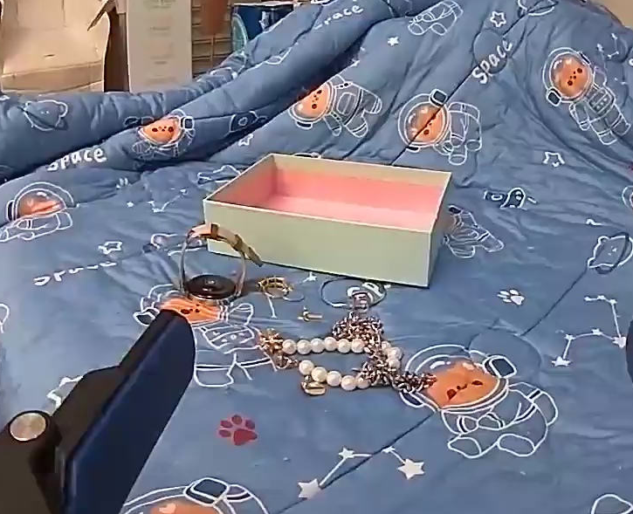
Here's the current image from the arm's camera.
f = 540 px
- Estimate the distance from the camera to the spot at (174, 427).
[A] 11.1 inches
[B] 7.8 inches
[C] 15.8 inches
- A
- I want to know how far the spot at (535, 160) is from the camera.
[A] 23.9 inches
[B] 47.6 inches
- A
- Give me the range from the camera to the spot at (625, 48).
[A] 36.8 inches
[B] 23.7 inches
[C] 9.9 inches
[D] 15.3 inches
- B
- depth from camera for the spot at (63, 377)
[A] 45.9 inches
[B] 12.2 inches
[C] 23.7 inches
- B
